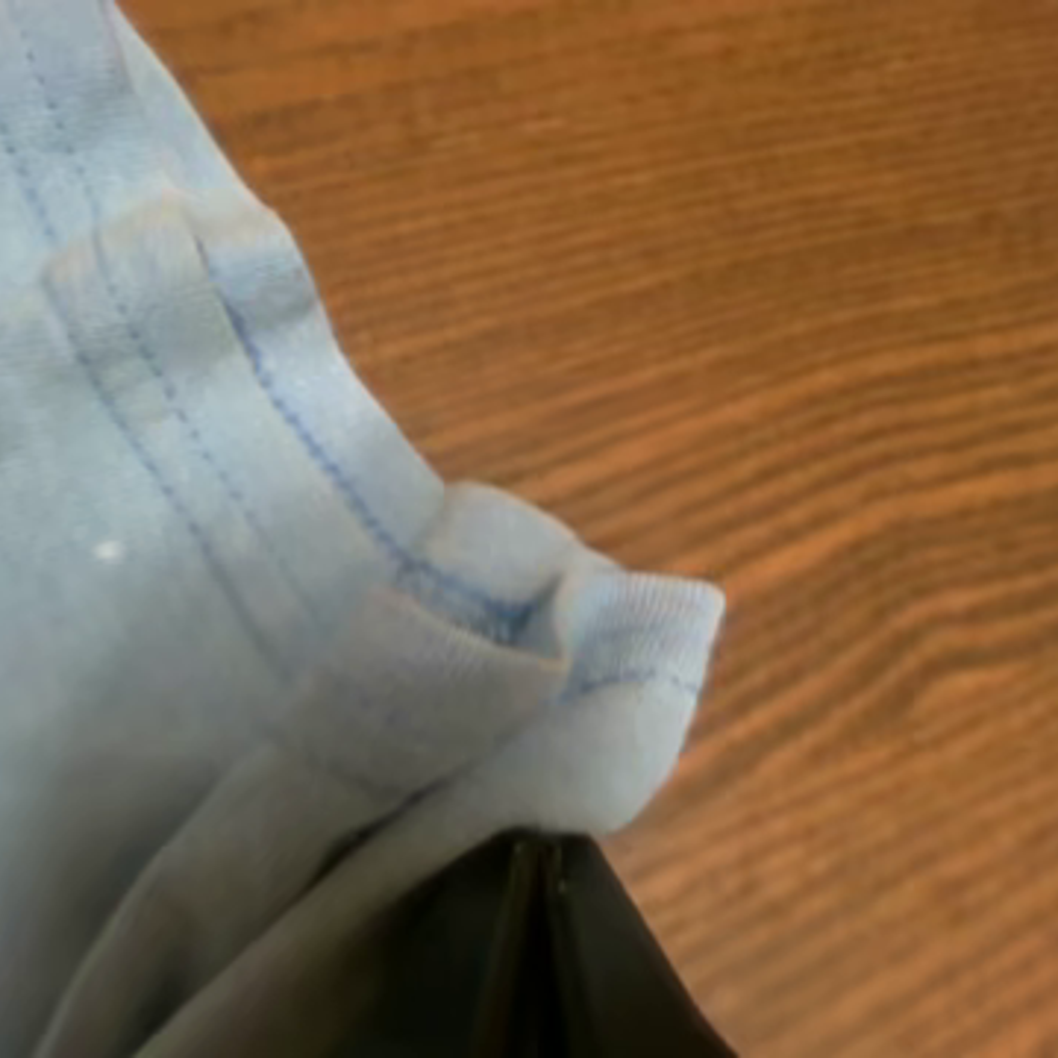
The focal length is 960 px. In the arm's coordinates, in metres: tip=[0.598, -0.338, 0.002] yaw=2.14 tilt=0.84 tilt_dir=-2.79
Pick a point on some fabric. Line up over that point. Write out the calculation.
Fabric: pixel (89, 674)
Where the gripper would land: (522, 871)
Offset right in the image ≈ -0.045 m
Offset up in the image ≈ 0.018 m
Image right, in the arm's axes = (cos(yaw), sin(yaw)) = (cos(2.14), sin(2.14)) = (-0.539, 0.842)
Image up, in the arm's axes = (-sin(yaw), cos(yaw)) = (-0.842, -0.539)
Move = offset right × image right + offset up × image up = -0.045 × (-0.539, 0.842) + 0.018 × (-0.842, -0.539) = (0.009, -0.048) m
Target = tip + move = (0.598, -0.338) + (0.009, -0.048) = (0.607, -0.386) m
Distance to move = √(0.009² + (-0.048)²) = 0.049 m
Lined up before the move (within 0.02 m)? 0.049 ≥ 0.02, so no
